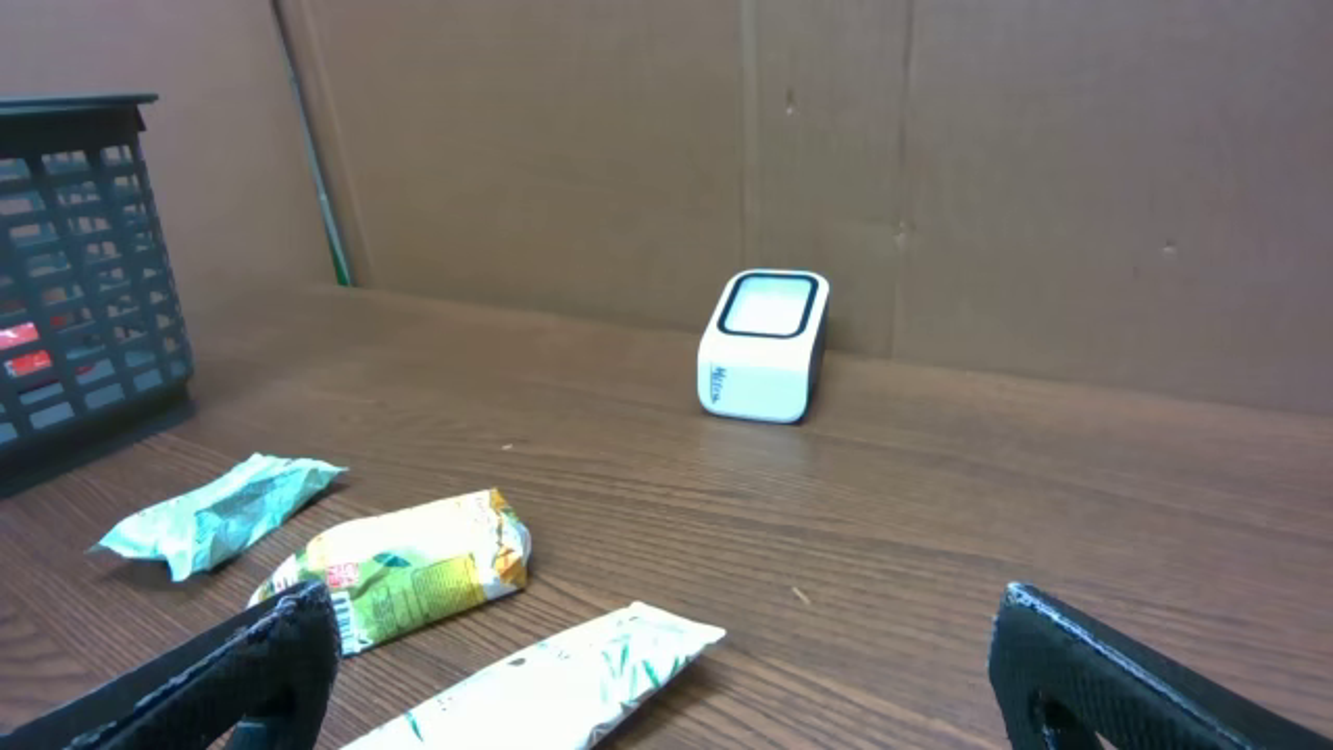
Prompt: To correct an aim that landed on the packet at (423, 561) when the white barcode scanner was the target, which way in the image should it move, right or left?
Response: Right.

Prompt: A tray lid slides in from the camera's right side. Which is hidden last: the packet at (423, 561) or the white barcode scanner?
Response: The packet.

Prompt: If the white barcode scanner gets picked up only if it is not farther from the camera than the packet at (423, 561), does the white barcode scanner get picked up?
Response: No.

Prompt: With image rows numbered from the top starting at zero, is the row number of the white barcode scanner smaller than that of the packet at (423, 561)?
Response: Yes.

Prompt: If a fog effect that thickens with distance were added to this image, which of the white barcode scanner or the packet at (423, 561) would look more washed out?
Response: The white barcode scanner.

